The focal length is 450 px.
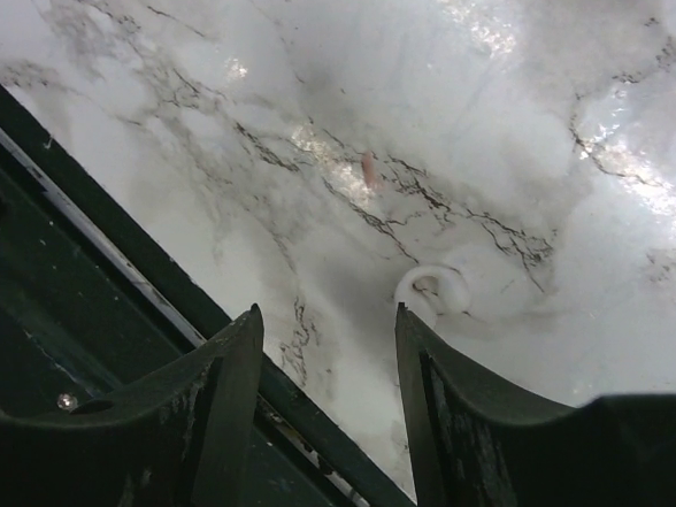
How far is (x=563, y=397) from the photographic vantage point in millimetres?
168

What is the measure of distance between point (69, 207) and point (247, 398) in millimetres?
148

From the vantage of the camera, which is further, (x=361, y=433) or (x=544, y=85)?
(x=361, y=433)

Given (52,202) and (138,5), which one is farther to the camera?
(52,202)

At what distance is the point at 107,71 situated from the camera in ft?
0.616

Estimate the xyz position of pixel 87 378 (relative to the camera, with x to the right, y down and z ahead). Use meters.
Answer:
(-0.131, 0.066, 0.235)

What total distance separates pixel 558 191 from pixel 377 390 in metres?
0.106

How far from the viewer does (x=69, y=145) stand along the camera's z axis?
203 millimetres

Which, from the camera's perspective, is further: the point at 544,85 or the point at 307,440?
the point at 307,440

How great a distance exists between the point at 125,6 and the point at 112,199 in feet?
0.260

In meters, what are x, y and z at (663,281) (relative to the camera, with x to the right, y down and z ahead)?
(0.110, 0.009, 0.148)

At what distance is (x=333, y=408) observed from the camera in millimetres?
199

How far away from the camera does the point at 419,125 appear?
15.8 centimetres

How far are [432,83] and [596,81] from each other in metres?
0.051

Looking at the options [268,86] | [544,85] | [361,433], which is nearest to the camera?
[544,85]

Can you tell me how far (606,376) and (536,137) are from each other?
0.091m

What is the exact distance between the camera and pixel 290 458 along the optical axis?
0.713ft

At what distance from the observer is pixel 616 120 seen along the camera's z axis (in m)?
0.140

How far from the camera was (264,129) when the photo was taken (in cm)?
17.5

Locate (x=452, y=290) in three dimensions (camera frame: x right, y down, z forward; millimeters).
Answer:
(43, 14, 170)

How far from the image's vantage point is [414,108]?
15.7 centimetres

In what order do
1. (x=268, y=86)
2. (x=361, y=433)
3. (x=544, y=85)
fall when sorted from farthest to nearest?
(x=361, y=433), (x=268, y=86), (x=544, y=85)

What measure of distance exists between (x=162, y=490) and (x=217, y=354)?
0.123 ft
